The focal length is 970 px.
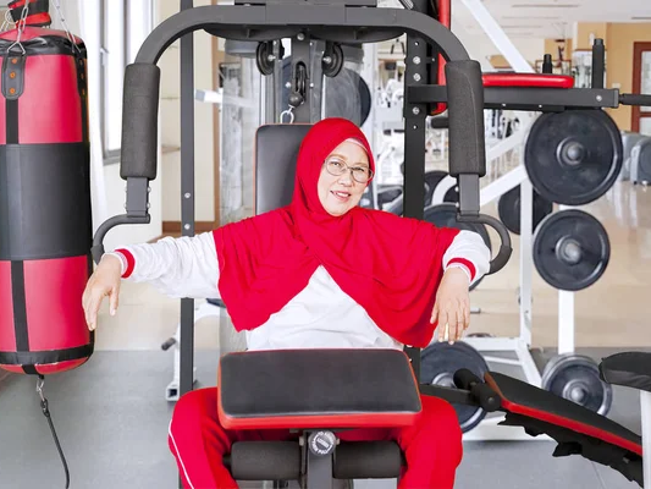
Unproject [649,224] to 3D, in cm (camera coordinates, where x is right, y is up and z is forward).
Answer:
(279, 17, 836)

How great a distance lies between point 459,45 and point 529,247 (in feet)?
8.16

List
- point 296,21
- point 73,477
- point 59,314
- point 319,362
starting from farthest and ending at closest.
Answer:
point 73,477
point 59,314
point 296,21
point 319,362

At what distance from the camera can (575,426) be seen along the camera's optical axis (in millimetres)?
2309

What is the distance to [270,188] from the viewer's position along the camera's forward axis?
7.02 ft

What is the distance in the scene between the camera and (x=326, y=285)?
76.8 inches

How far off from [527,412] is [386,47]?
13.6 meters

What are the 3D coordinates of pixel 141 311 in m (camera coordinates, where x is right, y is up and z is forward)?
(-0.98, -0.35, 5.16)

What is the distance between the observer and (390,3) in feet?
15.6

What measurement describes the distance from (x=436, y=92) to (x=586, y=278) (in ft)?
5.08

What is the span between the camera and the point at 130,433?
10.5ft

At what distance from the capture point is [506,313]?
203 inches

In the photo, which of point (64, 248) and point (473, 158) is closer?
point (473, 158)

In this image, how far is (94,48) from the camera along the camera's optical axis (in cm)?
507

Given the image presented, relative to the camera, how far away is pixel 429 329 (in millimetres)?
2001

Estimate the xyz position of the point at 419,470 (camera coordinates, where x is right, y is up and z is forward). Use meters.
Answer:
(0.15, -0.37, 1.59)

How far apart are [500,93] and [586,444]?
0.89 meters

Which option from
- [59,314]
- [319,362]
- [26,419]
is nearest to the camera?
[319,362]

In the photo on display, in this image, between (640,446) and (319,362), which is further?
(640,446)

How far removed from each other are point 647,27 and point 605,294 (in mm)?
13907

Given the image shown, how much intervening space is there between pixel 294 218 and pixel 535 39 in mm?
22509

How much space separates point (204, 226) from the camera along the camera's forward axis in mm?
7483

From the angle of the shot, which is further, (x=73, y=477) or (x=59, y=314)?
(x=73, y=477)
